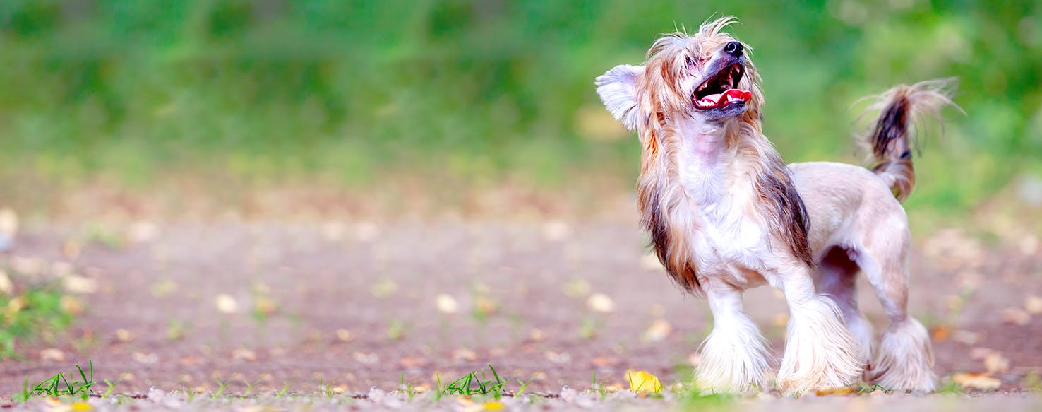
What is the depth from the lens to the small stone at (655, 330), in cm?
718.2
